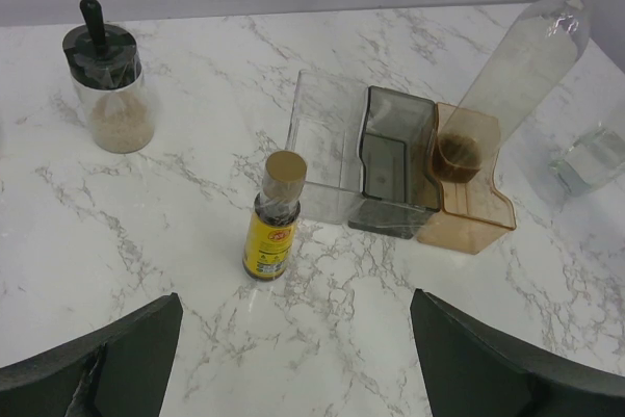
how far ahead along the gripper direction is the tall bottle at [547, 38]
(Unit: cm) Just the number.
27.3
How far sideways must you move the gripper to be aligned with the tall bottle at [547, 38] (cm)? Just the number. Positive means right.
+21.2
